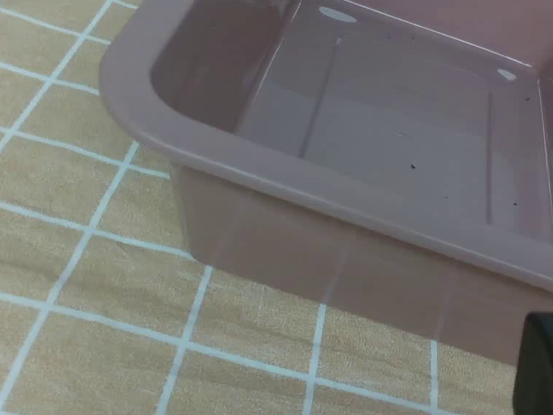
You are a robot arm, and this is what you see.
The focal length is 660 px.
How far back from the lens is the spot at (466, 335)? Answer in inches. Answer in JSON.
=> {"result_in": 10.0}
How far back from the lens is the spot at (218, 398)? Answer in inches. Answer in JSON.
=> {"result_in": 9.1}
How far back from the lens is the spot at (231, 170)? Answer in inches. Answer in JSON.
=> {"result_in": 7.1}
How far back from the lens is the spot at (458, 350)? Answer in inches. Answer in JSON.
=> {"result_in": 10.5}
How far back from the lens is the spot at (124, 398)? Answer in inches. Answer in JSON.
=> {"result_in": 8.8}
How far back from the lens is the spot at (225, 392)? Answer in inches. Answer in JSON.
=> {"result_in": 9.1}
